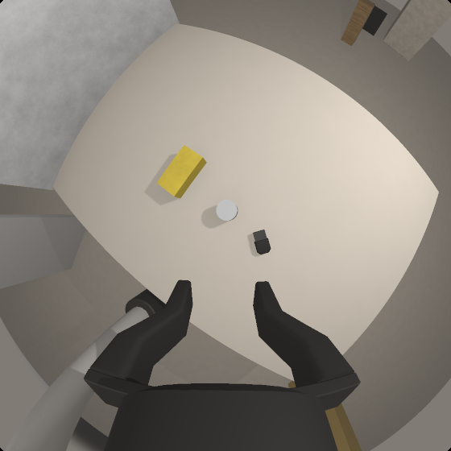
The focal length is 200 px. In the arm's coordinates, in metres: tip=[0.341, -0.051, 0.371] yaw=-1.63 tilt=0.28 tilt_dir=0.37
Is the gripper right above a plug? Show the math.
Plug: pixel (262, 242)
Going straight down, the gripper lands at: (239, 243)
Offset right in the picture ≈ 0.043 m
Offset up in the picture ≈ 0.006 m
Picture right, in the arm's axes = (cos(yaw), sin(yaw)) = (cos(-1.63), sin(-1.63)) = (-0.059, -0.998)
Picture up, in the arm's axes = (-sin(yaw), cos(yaw)) = (0.998, -0.059)
Move = offset right × picture right + offset up × picture up = 0.043 × (-0.059, -0.998) + 0.006 × (0.998, -0.059) = (0.003, -0.043) m
Target = tip + move = (0.341, -0.051) + (0.003, -0.043) = (0.344, -0.094) m
Length of the move = √(0.003² + (-0.043)²) = 0.043 m
Lined up (within 0.02 m)? 0.043 ≥ 0.02, so no
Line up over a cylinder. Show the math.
Cylinder: pixel (226, 210)
Going straight down, the gripper lands at: (239, 243)
Offset right in the picture ≈ -0.024 m
Offset up in the picture ≈ 0.064 m
Picture right, in the arm's axes = (cos(yaw), sin(yaw)) = (cos(-1.63), sin(-1.63)) = (-0.059, -0.998)
Picture up, in the arm's axes = (-sin(yaw), cos(yaw)) = (0.998, -0.059)
Move = offset right × picture right + offset up × picture up = -0.024 × (-0.059, -0.998) + 0.064 × (0.998, -0.059) = (0.065, 0.020) m
Target = tip + move = (0.341, -0.051) + (0.065, 0.020) = (0.406, -0.031) m
Length of the move = √(0.065² + 0.020²) = 0.068 m
Lined up to begin with (within 0.02 m)? 0.068 ≥ 0.02, so no
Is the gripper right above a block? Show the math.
Block: pixel (181, 171)
Going straight down, the gripper lands at: (239, 243)
Offset right in the picture ≈ -0.111 m
Offset up in the picture ≈ 0.137 m
Picture right, in the arm's axes = (cos(yaw), sin(yaw)) = (cos(-1.63), sin(-1.63)) = (-0.059, -0.998)
Picture up, in the arm's axes = (-sin(yaw), cos(yaw)) = (0.998, -0.059)
Move = offset right × picture right + offset up × picture up = -0.111 × (-0.059, -0.998) + 0.137 × (0.998, -0.059) = (0.143, 0.103) m
Target = tip + move = (0.341, -0.051) + (0.143, 0.103) = (0.484, 0.052) m
Length of the move = √(0.143² + 0.103²) = 0.176 m
Lined up (within 0.02 m)? 0.176 ≥ 0.02, so no
